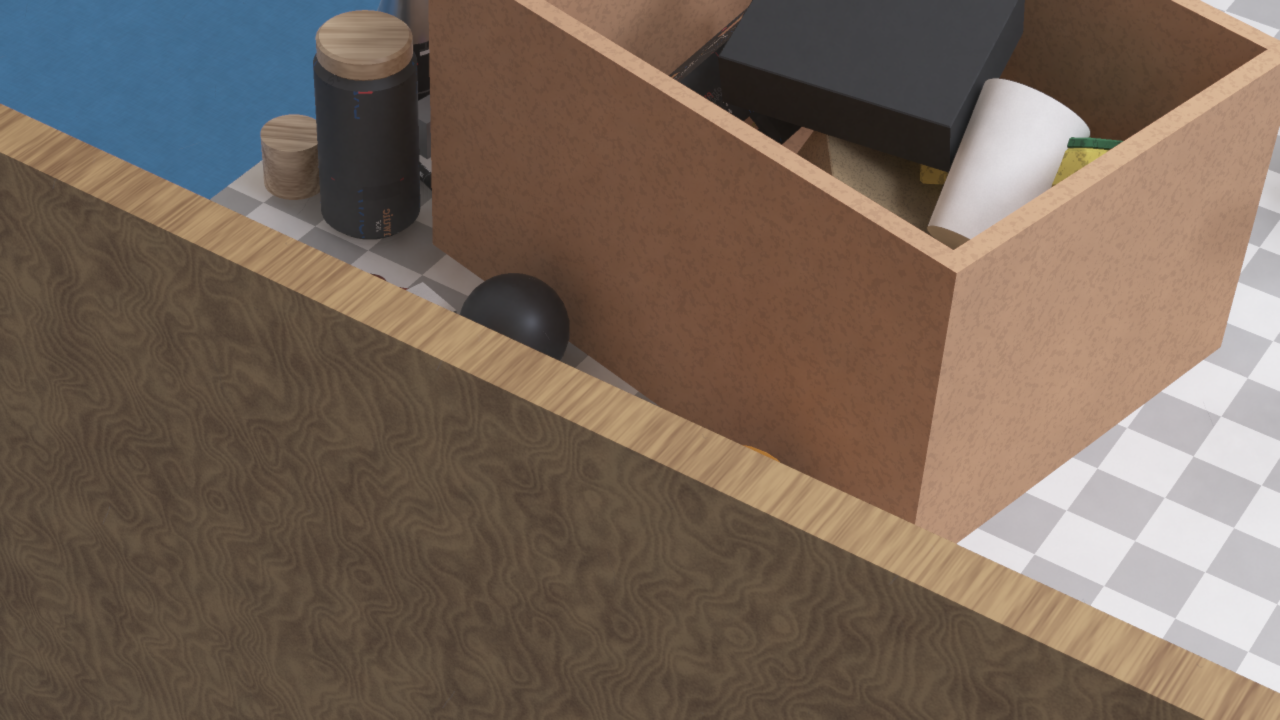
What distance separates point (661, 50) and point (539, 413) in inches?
35.70

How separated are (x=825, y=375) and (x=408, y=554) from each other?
54.6 centimetres

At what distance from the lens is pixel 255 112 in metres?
3.02

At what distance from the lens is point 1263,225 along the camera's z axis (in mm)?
1585

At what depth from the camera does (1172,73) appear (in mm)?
1402

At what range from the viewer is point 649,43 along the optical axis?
5.144 feet

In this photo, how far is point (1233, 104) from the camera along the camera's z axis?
4.317 feet

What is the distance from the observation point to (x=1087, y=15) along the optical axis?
56.29 inches

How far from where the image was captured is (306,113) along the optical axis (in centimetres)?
302.2

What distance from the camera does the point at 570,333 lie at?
4.791 feet

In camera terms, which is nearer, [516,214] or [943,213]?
[943,213]

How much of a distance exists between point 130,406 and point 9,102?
2.30m

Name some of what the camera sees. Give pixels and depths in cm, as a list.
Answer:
- cup (1002,159): 134.7 cm

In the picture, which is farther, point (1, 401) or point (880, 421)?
point (880, 421)

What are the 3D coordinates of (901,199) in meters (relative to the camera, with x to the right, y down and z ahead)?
(0.154, -0.094, 1.409)

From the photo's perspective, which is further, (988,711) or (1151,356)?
(1151,356)

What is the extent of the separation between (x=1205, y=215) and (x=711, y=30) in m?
0.39

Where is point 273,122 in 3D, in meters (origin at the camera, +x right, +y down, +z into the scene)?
(-0.239, -0.155, 1.558)
